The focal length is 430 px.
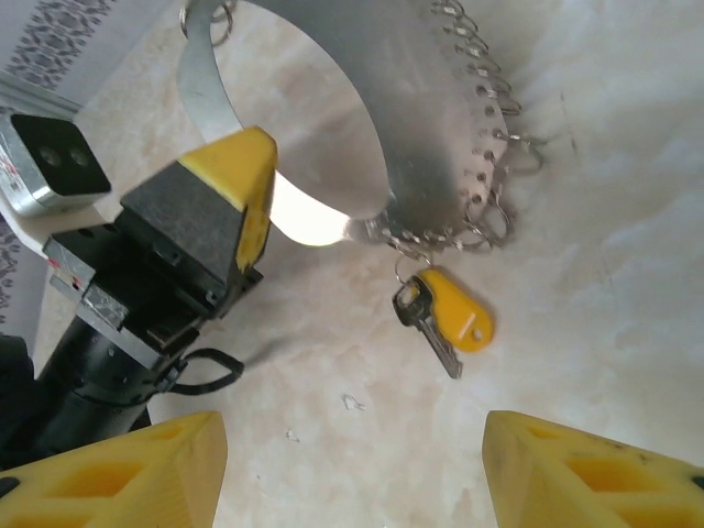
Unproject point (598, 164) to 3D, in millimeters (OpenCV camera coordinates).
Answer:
(100, -42, 173)

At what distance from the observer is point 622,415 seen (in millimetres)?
152

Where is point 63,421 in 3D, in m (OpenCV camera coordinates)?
(-0.146, 0.077, 0.216)

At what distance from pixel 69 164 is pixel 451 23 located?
0.187m

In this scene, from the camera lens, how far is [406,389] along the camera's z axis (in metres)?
0.213

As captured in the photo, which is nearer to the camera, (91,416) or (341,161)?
(91,416)

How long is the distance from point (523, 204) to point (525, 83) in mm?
60

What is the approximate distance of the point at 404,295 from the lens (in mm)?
222

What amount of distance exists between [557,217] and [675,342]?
63 mm

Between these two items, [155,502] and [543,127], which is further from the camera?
[543,127]

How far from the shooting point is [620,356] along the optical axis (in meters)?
0.156

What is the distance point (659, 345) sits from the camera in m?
0.149

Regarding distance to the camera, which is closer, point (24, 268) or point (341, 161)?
point (341, 161)

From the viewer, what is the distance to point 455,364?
0.197m

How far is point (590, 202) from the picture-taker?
173 mm

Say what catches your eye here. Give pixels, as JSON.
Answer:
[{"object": "keyring", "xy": [455, 311]}]

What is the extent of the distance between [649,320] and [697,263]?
24 mm

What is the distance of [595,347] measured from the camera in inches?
6.36
